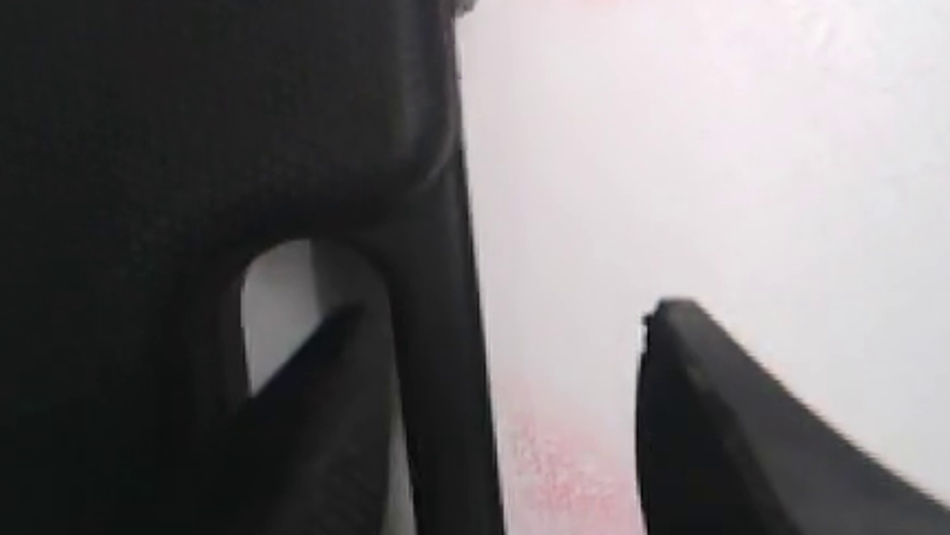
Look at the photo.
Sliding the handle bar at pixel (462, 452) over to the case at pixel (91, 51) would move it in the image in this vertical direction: up.
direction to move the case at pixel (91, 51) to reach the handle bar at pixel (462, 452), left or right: right
